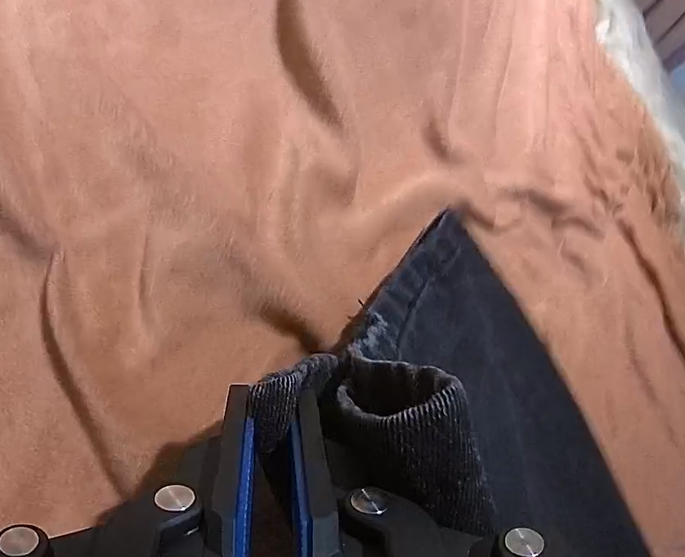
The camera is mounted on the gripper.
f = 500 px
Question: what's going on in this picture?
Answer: a black gripper is pinching part of some dark fabric lying on a wrinkled, orange-brown blanket.

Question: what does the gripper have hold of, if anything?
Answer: it's holding a bit of dark, ribbed fabric between its jaws.

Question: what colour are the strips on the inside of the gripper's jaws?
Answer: they're blue.

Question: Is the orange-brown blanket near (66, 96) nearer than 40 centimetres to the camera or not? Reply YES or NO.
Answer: YES.

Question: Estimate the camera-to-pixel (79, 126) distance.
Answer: Looks like 17.6 centimetres.

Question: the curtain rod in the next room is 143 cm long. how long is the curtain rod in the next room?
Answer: it's 143 cm long.

